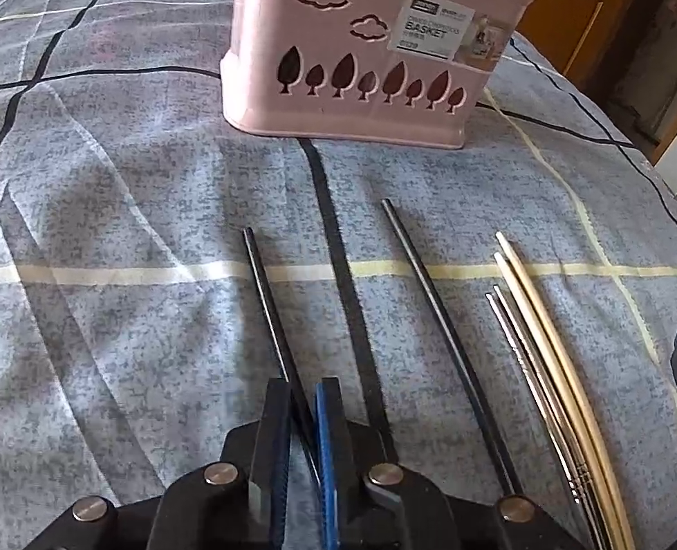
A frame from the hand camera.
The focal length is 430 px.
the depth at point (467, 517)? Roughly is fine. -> 7 cm from the camera.
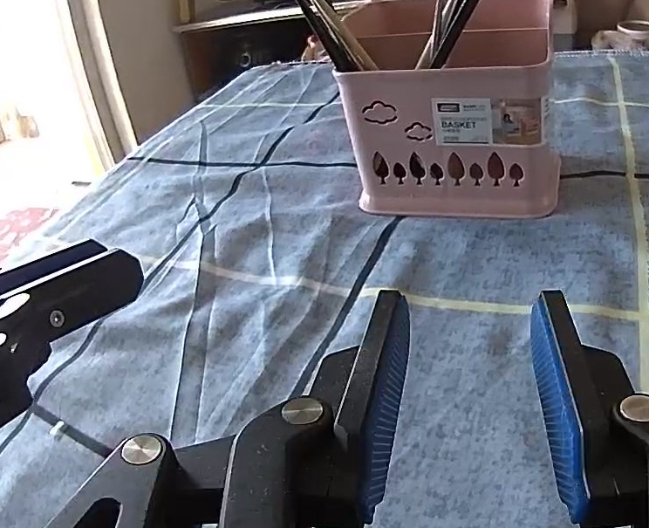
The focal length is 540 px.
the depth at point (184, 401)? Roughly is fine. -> 29 cm from the camera.
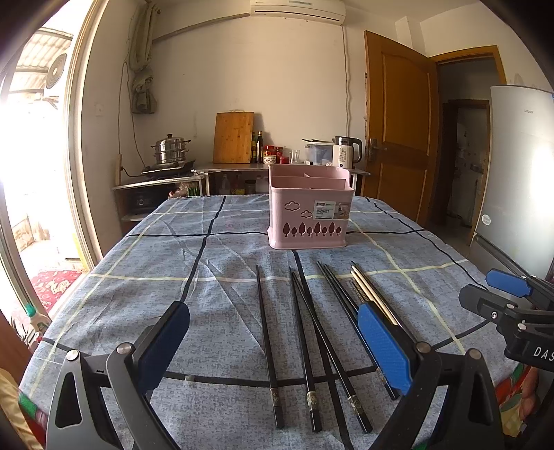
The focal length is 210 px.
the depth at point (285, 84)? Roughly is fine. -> 142 cm from the camera.
